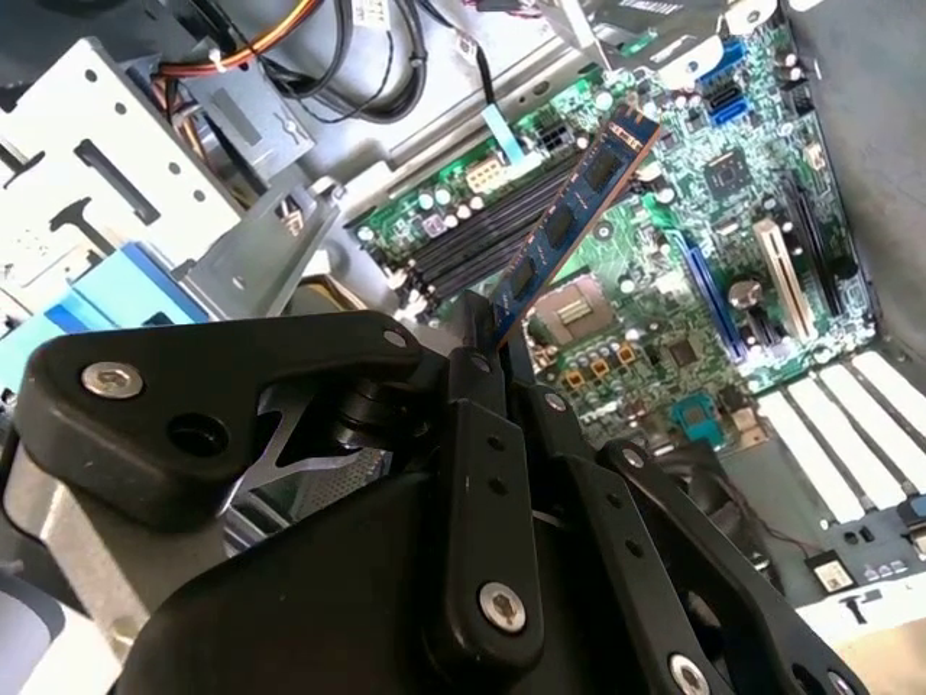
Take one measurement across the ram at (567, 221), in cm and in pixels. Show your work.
Real span ≈ 5.7 cm
Edge pixels: (496, 325), (642, 114)
Span in the image = √((642 - 496)² + (325 - 114)²) = 257 px
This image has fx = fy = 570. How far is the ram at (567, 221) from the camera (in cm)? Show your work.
Depth = focal length × real span / span in the image = 570 × 5.7 / 257 = 12.6 cm
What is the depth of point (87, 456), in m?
0.066
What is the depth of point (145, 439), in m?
0.067
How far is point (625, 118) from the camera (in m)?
0.119
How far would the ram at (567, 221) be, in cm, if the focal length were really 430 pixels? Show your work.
Depth = focal length × real span / span in the image = 430 × 5.7 / 257 = 9.5 cm
